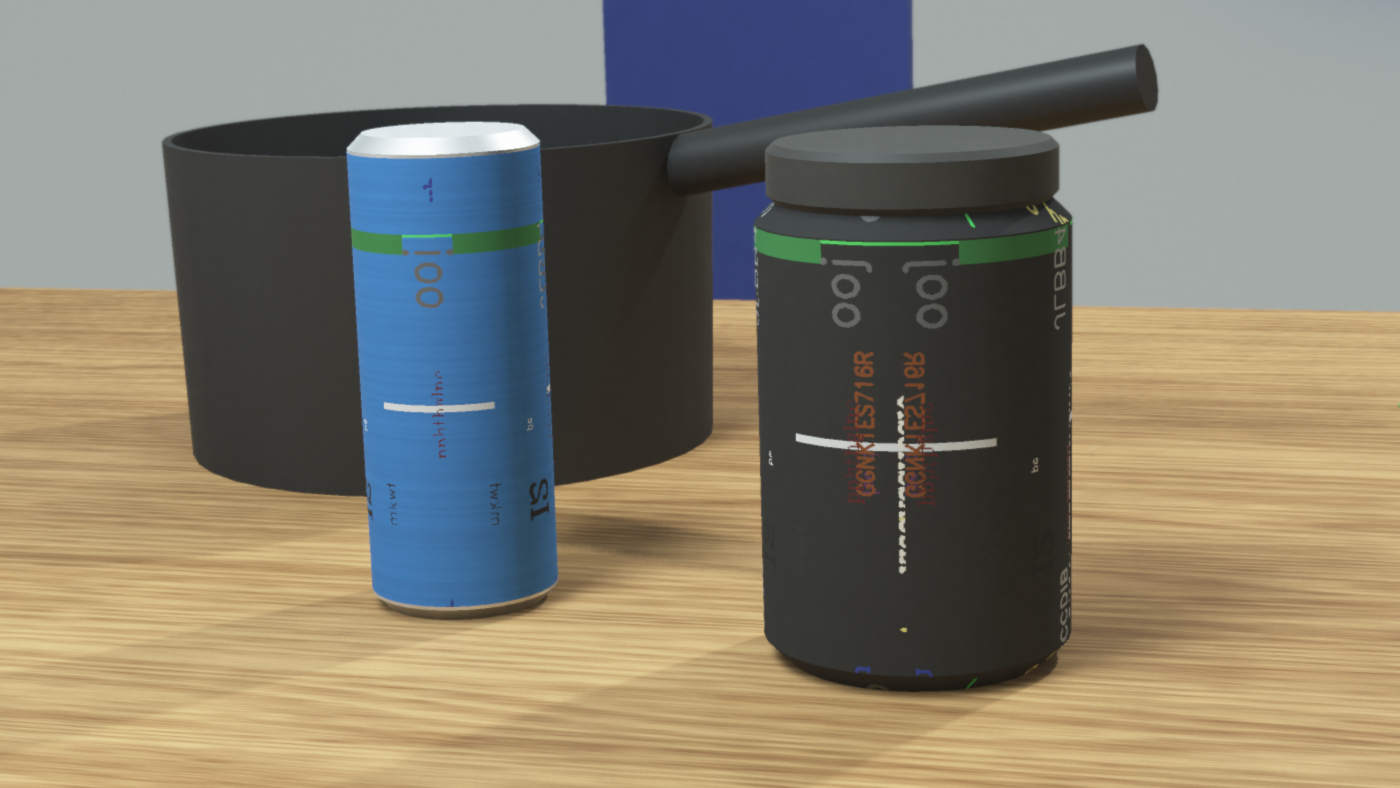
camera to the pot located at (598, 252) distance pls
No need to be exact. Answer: 0.81 metres
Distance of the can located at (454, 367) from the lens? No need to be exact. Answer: 0.65 metres
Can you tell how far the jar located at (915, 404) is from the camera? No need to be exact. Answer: 0.57 metres
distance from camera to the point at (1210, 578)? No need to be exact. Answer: 0.68 metres
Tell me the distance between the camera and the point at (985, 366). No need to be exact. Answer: 0.57 metres
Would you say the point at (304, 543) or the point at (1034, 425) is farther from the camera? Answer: the point at (304, 543)
